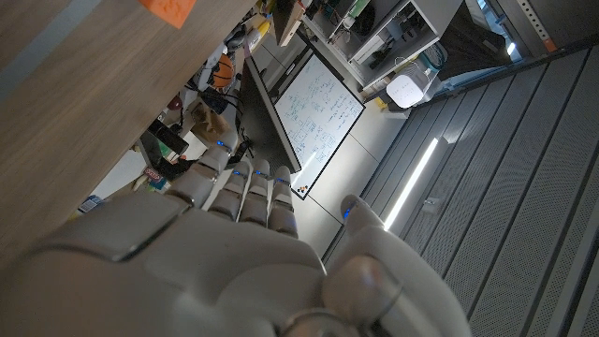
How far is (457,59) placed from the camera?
2078 mm

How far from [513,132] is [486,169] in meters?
0.316

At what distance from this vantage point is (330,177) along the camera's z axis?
2.430 metres

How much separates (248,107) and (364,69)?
2.185 m

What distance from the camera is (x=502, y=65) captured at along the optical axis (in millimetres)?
1881

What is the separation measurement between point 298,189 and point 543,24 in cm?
225.7

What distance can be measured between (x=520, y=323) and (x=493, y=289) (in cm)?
15.1

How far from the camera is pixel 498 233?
3.861ft

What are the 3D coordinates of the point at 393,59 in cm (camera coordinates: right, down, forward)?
(99.7, -107.2, 211.0)

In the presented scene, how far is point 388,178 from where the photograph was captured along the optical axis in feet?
7.476

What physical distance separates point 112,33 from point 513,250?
1665 mm

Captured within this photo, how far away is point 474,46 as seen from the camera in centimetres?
190.5

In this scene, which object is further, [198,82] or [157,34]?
[198,82]

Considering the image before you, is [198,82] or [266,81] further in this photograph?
[266,81]

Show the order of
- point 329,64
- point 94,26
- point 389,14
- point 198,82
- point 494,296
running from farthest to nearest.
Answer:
point 329,64, point 389,14, point 494,296, point 198,82, point 94,26

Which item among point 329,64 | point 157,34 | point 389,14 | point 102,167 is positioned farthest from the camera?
point 329,64

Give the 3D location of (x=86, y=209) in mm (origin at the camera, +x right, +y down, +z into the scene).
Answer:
(-631, 100, 627)

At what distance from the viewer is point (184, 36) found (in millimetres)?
340

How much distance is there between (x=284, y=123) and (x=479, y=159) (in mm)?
1613

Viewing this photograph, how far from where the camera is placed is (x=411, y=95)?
2.028 m

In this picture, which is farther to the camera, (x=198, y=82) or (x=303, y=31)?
(x=303, y=31)

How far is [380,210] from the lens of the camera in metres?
2.056

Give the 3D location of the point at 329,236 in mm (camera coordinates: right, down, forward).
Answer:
(399, 673, 2404)
